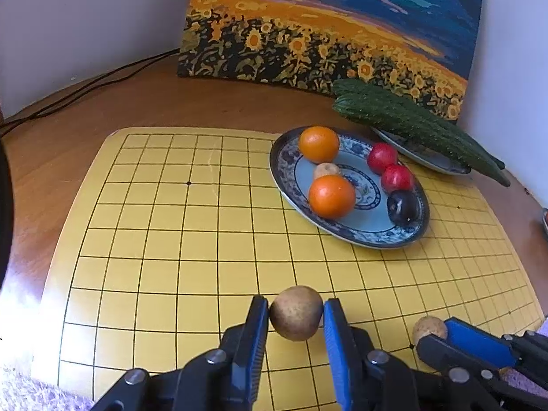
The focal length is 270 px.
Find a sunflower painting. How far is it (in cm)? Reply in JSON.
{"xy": [298, 11], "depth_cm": 28.3}
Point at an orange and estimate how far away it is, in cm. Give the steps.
Pixel: (317, 142)
Edges: (298, 144), (338, 144)
Size in pixels = 338 - 298 = 40 px
True size ≈ 3.4 cm
Distance = focal length * true size / size in pixels = 270 * 3.4 / 40 = 22.9 cm
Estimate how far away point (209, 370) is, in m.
0.07
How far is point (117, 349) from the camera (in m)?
0.11
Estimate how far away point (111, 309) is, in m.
0.12
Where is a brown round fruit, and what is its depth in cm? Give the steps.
Pixel: (298, 307)
Edges: (285, 338), (305, 286)
Size in pixels = sqrt((305 - 285)^2 + (338 - 286)^2) = 56 px
True size ≈ 2.6 cm
Distance = focal length * true size / size in pixels = 270 * 2.6 / 56 = 12.5 cm
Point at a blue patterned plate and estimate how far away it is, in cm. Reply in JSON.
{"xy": [369, 226], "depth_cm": 20.2}
